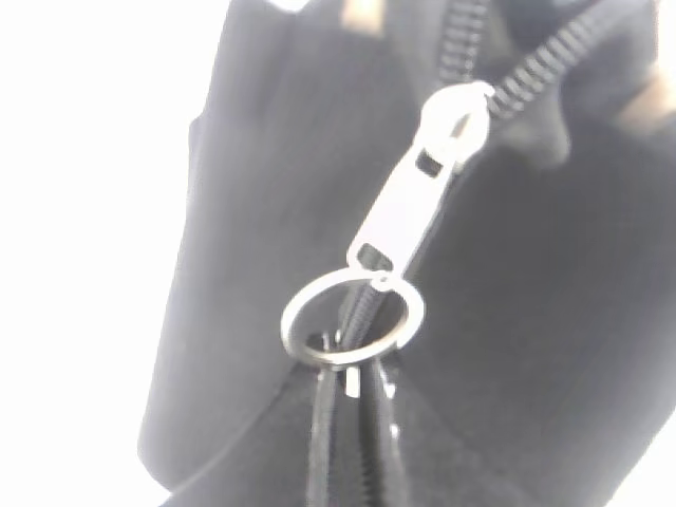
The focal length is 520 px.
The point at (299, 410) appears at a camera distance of 3.4 inches.
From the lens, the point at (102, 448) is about 6.5 inches away.
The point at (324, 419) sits 3.3 inches from the camera.
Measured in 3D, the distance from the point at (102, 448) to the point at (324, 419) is 4.6 inches.
